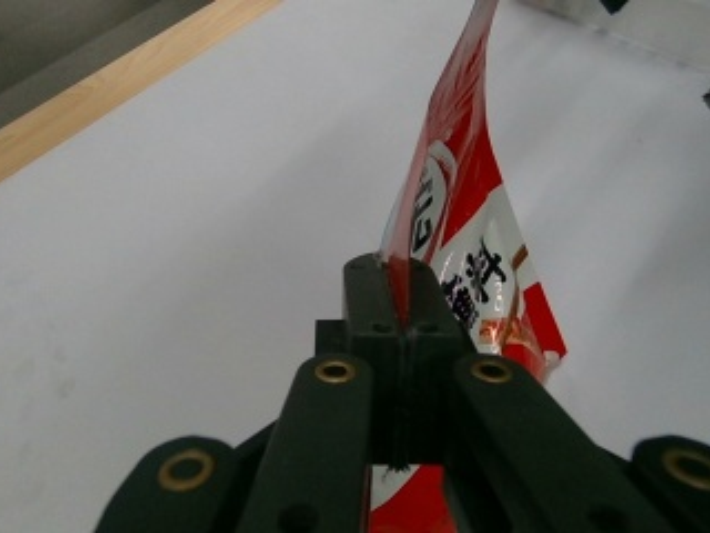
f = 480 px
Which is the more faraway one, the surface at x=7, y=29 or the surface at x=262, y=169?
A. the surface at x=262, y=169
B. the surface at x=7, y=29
B
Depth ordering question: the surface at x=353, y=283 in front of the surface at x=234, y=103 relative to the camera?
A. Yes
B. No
A
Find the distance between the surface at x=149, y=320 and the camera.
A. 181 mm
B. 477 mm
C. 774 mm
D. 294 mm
D
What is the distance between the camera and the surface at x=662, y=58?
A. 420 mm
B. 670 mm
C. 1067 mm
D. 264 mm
A
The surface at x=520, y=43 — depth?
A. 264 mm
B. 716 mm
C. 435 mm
C
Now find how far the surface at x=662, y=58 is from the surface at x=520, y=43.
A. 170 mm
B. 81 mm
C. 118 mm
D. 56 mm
C
